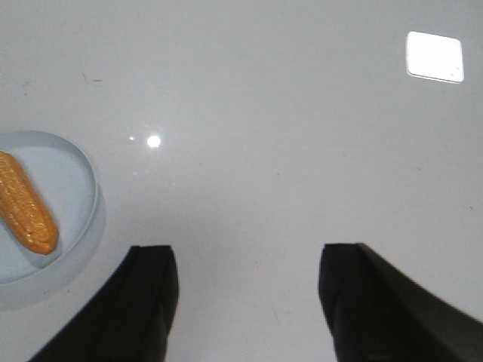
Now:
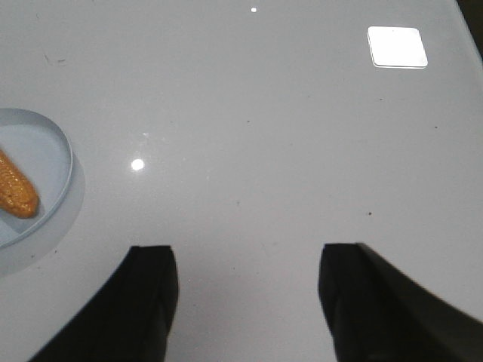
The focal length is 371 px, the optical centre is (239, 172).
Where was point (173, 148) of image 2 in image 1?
[198, 195]
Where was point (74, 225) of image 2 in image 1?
[90, 266]
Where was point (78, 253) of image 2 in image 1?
hidden
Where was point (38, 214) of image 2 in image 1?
[56, 248]
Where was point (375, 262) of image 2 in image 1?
on the gripper
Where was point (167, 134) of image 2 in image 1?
[195, 179]
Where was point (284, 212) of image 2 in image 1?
[302, 285]
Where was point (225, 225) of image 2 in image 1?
[240, 290]
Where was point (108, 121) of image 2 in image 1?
[137, 155]
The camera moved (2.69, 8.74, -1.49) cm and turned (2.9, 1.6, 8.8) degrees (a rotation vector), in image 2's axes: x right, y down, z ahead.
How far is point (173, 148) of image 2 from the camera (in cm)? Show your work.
Match in image 1: (198, 195)
Lens distortion: small
Without the rotation = (198, 195) rotated by (-2.9, -1.6, -8.8) degrees = (193, 221)
Parallax in y = 221 − 148 = 73 px
Pixels from centre = 221 − 172 = 49 px
Depth = (focal length × move down − pixels from centre × move ahead) / parallax = (371 × 8.74 − 49 × (-1.49)) / 73 = (3242.54 − (-73.01)) / 73 = 3315.55 / 73 = 45.4 cm
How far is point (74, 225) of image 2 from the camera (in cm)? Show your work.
Match in image 1: (90, 266)
Lens distortion: small
Without the rotation = (90, 266) rotated by (-2.9, -1.6, -8.8) degrees = (94, 311)
Parallax in y = 311 − 225 = 86 px
Pixels from centre = 311 − 172 = 139 px
Depth = (focal length × move down − pixels from centre × move ahead) / parallax = (371 × 8.74 − 139 × (-1.49)) / 86 = (3242.54 − (-207.11)) / 86 = 3449.65 / 86 = 40.1 cm
